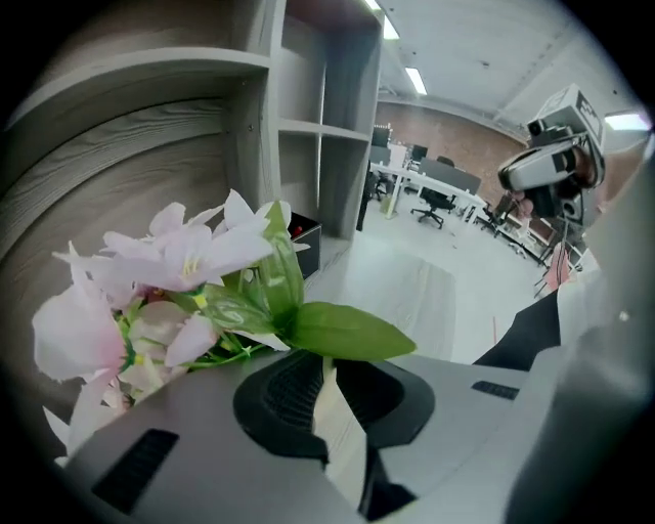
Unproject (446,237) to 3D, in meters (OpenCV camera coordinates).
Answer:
(1.811, -0.372, 1.981)

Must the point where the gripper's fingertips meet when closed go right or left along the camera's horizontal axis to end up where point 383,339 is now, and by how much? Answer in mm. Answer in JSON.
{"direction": "right", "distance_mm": 22}

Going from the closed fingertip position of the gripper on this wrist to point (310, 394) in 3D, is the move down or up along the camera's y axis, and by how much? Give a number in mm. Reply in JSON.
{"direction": "down", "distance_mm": 31}

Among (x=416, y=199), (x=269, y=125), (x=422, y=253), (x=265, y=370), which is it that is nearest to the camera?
(x=265, y=370)

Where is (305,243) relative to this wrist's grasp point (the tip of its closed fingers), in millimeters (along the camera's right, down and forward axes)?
(-45, -87, 157)

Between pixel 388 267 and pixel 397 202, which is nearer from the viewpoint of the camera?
pixel 388 267

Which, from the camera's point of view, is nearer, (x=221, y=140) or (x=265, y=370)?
(x=265, y=370)

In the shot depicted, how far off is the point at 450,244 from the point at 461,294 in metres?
1.003

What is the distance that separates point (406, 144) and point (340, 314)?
8.677 feet

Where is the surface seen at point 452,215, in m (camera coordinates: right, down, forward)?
(2.734, -1.025, 2.736)

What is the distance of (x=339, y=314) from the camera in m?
0.092

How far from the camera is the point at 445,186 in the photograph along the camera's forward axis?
145.6 centimetres

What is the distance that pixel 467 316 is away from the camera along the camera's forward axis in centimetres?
101.1

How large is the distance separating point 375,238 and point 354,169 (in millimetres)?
226

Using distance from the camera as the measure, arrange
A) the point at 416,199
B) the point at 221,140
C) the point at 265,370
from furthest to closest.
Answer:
1. the point at 416,199
2. the point at 221,140
3. the point at 265,370

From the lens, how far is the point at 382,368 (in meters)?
0.065

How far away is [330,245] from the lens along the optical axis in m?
0.435

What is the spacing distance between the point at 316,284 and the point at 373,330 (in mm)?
251

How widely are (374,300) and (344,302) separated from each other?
6.2 centimetres

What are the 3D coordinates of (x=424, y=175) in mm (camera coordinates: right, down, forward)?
(1221, -1094, 1601)

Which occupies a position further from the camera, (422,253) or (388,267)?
(422,253)

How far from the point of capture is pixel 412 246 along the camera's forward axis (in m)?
1.741

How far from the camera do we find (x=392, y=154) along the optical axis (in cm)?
176.7

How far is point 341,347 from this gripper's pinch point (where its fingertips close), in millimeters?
30

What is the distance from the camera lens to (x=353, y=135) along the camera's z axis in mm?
230

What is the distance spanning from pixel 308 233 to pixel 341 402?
264mm

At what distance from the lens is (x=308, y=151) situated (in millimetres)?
339
